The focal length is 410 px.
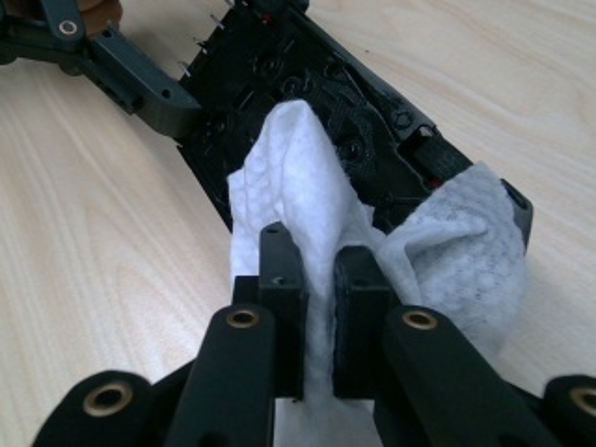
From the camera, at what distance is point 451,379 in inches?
2.19

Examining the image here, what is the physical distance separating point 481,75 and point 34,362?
0.21 m

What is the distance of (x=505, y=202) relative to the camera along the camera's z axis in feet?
0.30

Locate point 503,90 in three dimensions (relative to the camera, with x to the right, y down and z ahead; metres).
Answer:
(0.084, -0.055, 0.173)

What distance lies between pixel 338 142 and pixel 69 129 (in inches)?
6.71

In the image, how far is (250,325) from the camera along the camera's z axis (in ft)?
0.22

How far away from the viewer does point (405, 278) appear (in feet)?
0.30

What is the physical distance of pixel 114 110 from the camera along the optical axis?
213 millimetres

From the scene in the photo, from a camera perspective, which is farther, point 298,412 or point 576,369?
point 576,369

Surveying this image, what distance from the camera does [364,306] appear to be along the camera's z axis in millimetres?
74

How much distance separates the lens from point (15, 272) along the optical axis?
16.8cm

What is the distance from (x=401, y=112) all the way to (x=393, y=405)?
6.5cm

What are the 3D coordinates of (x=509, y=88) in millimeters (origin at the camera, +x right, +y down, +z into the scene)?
(86, -55, 172)

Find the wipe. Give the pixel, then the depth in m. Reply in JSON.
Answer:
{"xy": [291, 168], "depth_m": 0.089}

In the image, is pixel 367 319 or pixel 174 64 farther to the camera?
pixel 174 64

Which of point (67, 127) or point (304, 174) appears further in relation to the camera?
point (67, 127)

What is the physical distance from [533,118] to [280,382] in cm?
14.5

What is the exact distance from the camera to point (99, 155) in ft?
0.65
